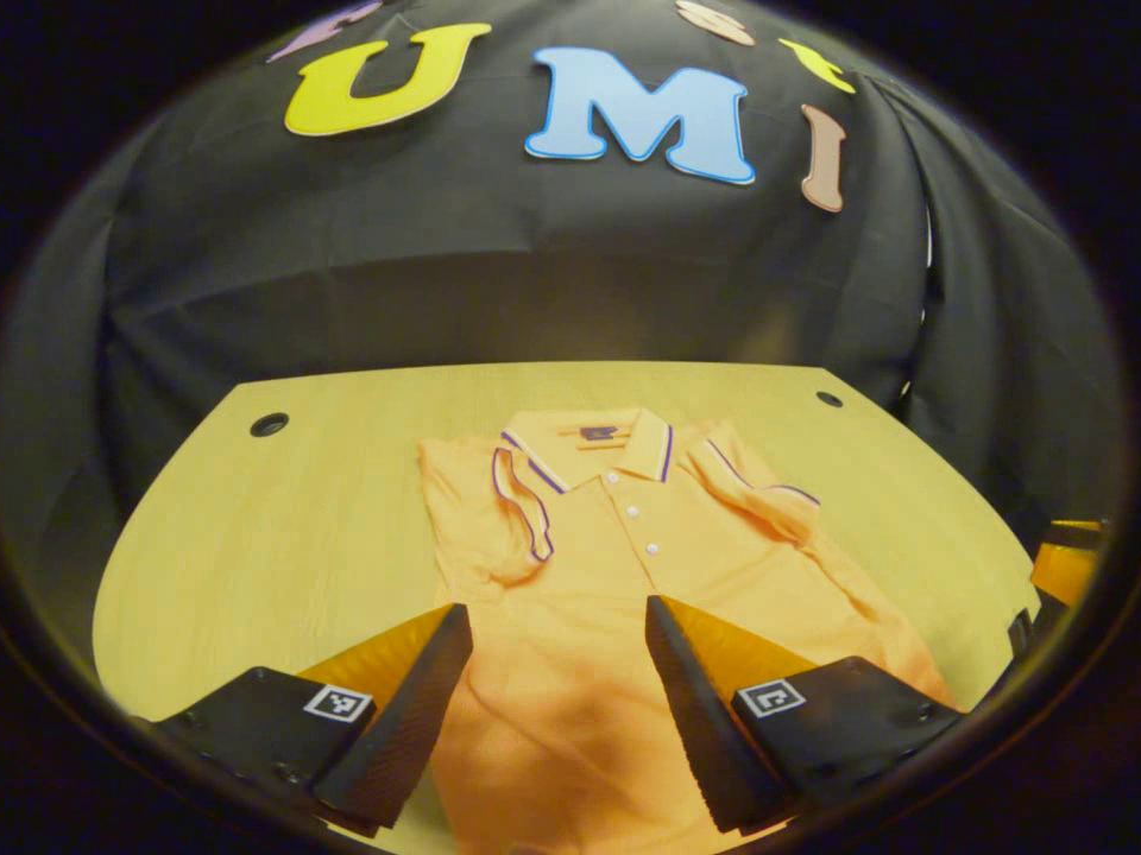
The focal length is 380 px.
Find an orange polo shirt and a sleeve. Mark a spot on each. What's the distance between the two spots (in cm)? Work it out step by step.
Orange polo shirt: pixel (590, 518), depth ≈ 30.6 cm
Sleeve: pixel (479, 502), depth ≈ 30.1 cm
Difference across the image ≈ 9.2 cm
Depth difference = 30.6 − 30.1 = 0.5 cm
Total distance = √(difference across the image² + depth difference²) = √(9.2² + 0.5²) = 9.2 cm
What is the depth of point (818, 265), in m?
0.550
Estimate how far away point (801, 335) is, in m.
0.642
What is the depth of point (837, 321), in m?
0.633
